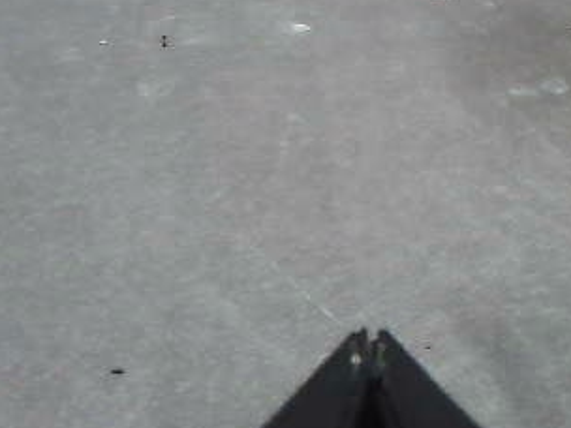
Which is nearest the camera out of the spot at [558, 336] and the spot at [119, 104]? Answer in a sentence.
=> Between the spot at [119, 104] and the spot at [558, 336], the nearer to the camera turns out to be the spot at [558, 336].
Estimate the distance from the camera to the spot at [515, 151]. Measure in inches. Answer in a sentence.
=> In this image, the depth of the spot at [515, 151] is roughly 14.6 in.
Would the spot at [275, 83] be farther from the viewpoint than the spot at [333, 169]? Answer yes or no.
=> Yes.
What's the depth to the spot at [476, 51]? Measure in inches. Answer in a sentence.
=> The depth of the spot at [476, 51] is 17.8 in.
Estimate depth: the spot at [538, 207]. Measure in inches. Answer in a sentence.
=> Seen from the camera, the spot at [538, 207] lies at a depth of 13.3 in.
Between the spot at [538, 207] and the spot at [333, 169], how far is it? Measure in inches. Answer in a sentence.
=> distance from the spot at [333, 169] to the spot at [538, 207] is roughly 3.4 in
